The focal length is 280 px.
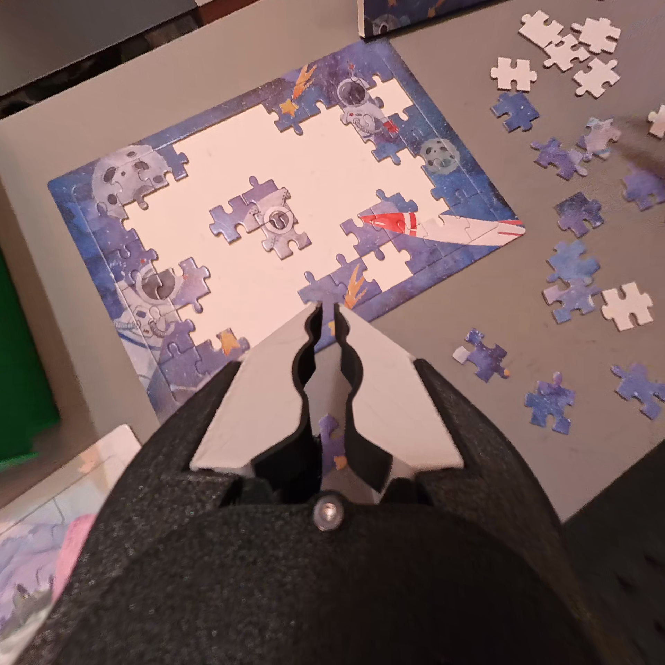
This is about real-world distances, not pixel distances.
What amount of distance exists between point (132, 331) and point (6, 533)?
0.470ft

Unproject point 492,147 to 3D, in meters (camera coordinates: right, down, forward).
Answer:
(0.132, -0.153, 0.230)

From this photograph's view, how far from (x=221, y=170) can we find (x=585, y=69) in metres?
0.33

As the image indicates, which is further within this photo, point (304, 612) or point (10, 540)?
point (10, 540)

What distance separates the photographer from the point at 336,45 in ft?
0.80

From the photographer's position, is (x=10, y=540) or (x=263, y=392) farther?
(x=10, y=540)

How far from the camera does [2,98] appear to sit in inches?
8.95

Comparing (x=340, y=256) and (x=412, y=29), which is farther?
(x=412, y=29)

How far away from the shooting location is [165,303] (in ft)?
0.67

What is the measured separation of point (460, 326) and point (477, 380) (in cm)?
4.1

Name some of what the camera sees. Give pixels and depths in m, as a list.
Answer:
- red-tipped rocket (432, 227): 0.218 m
- space jigsaw board (306, 162): 0.225 m

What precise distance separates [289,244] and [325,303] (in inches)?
2.14

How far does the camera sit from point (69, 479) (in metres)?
0.18

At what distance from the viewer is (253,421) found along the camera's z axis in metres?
0.07

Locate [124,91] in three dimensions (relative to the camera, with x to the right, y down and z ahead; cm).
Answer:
(-17.1, -19.9, 23.0)

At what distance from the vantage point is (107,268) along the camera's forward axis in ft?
0.68

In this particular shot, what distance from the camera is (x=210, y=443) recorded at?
0.224ft

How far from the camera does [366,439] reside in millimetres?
70
